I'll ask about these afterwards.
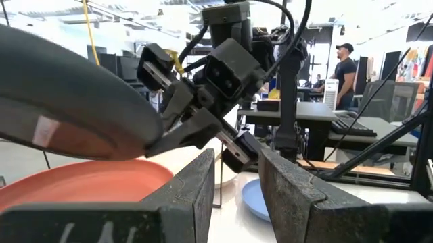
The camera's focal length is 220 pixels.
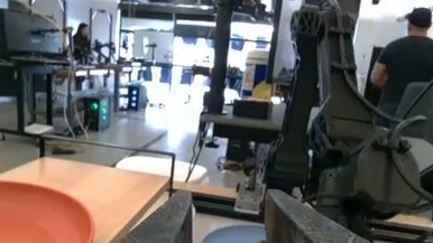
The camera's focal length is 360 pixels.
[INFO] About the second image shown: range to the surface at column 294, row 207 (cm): 9.1
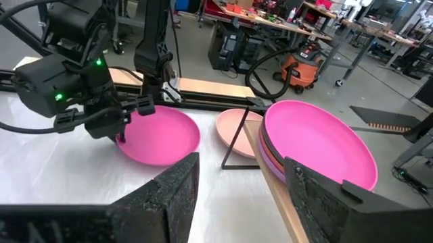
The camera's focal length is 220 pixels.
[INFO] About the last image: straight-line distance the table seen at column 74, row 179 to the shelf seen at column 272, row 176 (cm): 34.9
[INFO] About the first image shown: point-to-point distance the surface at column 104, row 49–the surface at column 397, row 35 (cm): 619.2
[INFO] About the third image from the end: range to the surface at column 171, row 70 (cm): 26.3
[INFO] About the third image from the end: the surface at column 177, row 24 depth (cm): 493.0
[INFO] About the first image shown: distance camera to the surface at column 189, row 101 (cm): 24.1
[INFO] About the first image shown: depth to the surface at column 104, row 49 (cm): 486.4
